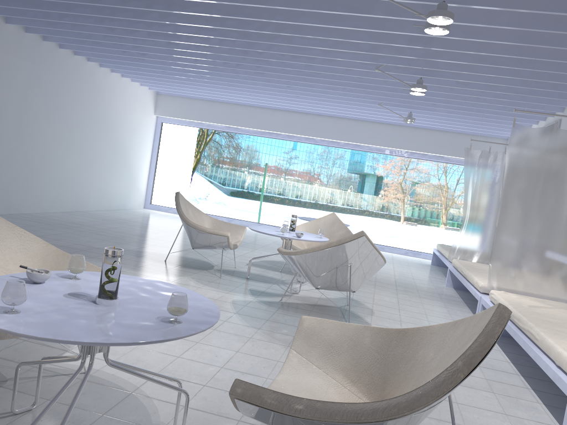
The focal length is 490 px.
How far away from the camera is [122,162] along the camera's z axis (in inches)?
373

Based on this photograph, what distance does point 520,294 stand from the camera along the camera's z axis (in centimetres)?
433

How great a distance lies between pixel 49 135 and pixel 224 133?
5.08m

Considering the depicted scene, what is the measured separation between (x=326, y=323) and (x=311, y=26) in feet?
11.3

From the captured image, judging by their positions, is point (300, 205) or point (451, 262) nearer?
point (451, 262)

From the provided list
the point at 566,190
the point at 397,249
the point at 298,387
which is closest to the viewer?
the point at 298,387

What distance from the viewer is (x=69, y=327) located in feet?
4.47

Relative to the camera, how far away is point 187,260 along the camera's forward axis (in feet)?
18.0

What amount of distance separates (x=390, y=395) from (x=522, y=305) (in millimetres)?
2349

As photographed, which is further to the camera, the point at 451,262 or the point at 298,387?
the point at 451,262

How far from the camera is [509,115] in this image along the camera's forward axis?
6.98 m

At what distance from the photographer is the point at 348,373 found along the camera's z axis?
6.32ft

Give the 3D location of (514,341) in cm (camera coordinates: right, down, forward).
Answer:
(197, 110, 419)

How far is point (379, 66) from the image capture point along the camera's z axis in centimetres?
562

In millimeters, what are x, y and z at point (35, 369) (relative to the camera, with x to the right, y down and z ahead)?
(-1138, 722, 2250)

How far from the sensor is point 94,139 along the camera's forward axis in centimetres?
847

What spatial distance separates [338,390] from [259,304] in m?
2.26

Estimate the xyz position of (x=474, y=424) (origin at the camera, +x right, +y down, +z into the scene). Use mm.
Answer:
(943, 1044, 2420)

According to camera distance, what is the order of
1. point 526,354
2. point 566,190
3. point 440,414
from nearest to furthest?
point 440,414 → point 526,354 → point 566,190

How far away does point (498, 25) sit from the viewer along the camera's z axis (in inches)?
147

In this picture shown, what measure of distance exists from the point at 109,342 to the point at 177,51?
5816 mm

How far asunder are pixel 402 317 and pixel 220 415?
2671 mm
